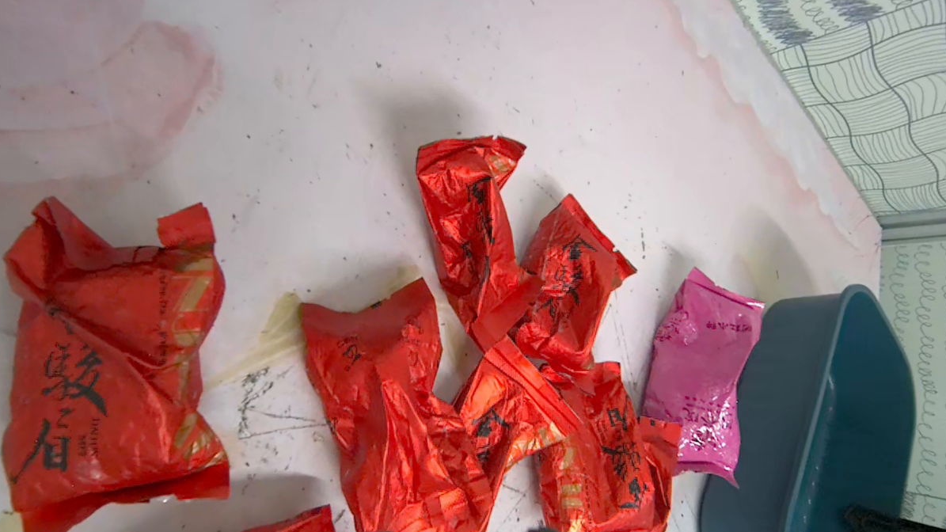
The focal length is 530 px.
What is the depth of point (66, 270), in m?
0.148
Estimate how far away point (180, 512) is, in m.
0.182
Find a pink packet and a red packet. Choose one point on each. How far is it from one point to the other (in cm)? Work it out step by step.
Pink packet: at (709, 328), depth ≈ 34.7 cm
Red packet: at (108, 435), depth ≈ 14.1 cm
Offset across the image ≈ 25.6 cm
Depth offset = 34.7 - 14.1 = 20.6 cm
Distance = √(offset across the image² + depth offset²) = √(25.6² + 20.6²) = 32.9 cm
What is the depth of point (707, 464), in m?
0.325
